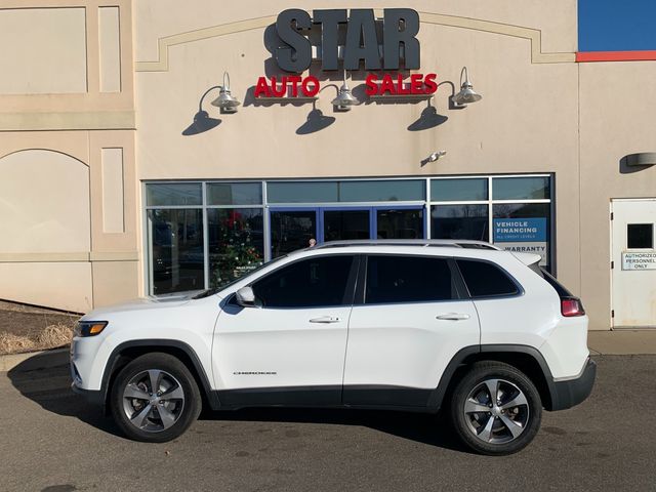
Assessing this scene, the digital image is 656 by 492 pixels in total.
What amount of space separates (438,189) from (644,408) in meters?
5.62

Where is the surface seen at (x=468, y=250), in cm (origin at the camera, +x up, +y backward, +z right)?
(-4, -504, 126)

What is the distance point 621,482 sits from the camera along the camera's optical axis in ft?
13.6

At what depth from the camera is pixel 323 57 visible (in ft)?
33.6

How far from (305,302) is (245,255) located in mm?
6161

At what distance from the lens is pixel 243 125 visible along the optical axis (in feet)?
34.6

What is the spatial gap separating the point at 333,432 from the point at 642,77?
8.84 m

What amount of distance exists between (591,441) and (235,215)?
754cm

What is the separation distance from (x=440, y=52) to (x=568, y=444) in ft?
25.2

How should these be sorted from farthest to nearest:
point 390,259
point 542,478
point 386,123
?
point 386,123 > point 390,259 > point 542,478

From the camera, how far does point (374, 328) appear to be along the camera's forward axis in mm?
4727

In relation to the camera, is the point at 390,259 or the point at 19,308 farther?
the point at 19,308

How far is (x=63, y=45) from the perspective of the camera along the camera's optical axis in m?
10.6

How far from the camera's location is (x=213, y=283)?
10953 mm

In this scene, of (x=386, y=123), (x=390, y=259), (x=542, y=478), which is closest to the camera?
(x=542, y=478)

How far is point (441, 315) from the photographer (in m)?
4.72

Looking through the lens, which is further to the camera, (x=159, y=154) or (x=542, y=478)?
(x=159, y=154)

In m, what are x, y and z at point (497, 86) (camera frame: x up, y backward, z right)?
(2.93, -10.39, 3.12)

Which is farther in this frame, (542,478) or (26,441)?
(26,441)

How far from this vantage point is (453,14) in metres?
10.4

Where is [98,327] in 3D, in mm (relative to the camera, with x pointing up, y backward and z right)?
(-715, -4949, -2009)

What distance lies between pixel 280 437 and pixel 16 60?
30.5 feet

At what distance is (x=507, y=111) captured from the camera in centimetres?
1038
